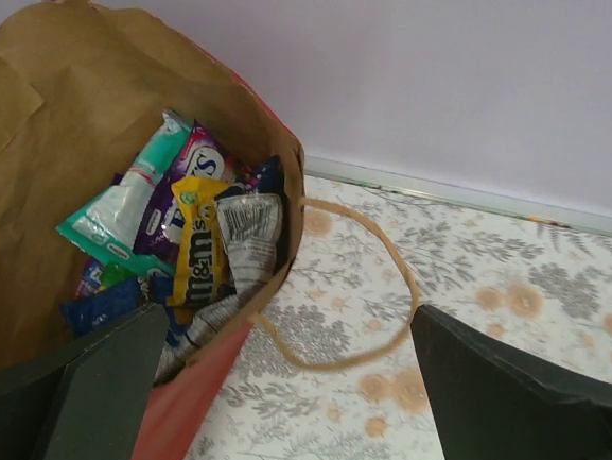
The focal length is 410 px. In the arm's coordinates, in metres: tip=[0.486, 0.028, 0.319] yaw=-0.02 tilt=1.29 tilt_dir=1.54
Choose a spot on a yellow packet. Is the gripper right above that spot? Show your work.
Yellow packet: at (203, 271)
Going straight down, the gripper lands at: (280, 396)
Offset right in the picture ~ -0.072 m
Offset up in the picture ~ 0.095 m
Picture right, in the arm's axes = (cos(yaw), sin(yaw)) = (cos(-0.02), sin(-0.02)) = (1.000, -0.020)
Picture up, in the arm's axes = (-sin(yaw), cos(yaw)) = (0.020, 1.000)
Move = offset right * picture right + offset up * picture up = -0.072 * (1.000, -0.020) + 0.095 * (0.020, 1.000) = (-0.070, 0.096) m
Target = tip + move = (0.486, 0.028) + (-0.070, 0.096) = (0.416, 0.124) m
Distance to move = sqrt((-0.070)**2 + 0.096**2) = 0.119 m
Lined up (within 0.02 m)? 0.119 >= 0.02, so no
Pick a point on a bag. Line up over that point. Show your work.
Bag: at (66, 92)
Going straight down, the gripper lands at: (280, 396)
Offset right in the picture ~ -0.182 m
Offset up in the picture ~ 0.217 m
Picture right, in the arm's axes = (cos(yaw), sin(yaw)) = (cos(-0.02), sin(-0.02)) = (1.000, -0.020)
Picture up, in the arm's axes = (-sin(yaw), cos(yaw)) = (0.020, 1.000)
Move = offset right * picture right + offset up * picture up = -0.182 * (1.000, -0.020) + 0.217 * (0.020, 1.000) = (-0.178, 0.221) m
Target = tip + move = (0.486, 0.028) + (-0.178, 0.221) = (0.308, 0.249) m
Distance to move = sqrt((-0.178)**2 + 0.221**2) = 0.284 m
Already lined up (within 0.02 m)? 0.284 >= 0.02, so no
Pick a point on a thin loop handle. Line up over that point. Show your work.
Thin loop handle: at (377, 353)
Going straight down, the gripper lands at: (280, 396)
Offset right in the picture ~ 0.103 m
Offset up in the picture ~ 0.044 m
Picture right, in the arm's axes = (cos(yaw), sin(yaw)) = (cos(-0.02), sin(-0.02)) = (1.000, -0.020)
Picture up, in the arm's axes = (-sin(yaw), cos(yaw)) = (0.020, 1.000)
Move = offset right * picture right + offset up * picture up = 0.103 * (1.000, -0.020) + 0.044 * (0.020, 1.000) = (0.104, 0.042) m
Target = tip + move = (0.486, 0.028) + (0.104, 0.042) = (0.590, 0.070) m
Distance to move = sqrt(0.104**2 + 0.042**2) = 0.112 m
Already lined up (within 0.02 m)? 0.112 >= 0.02, so no
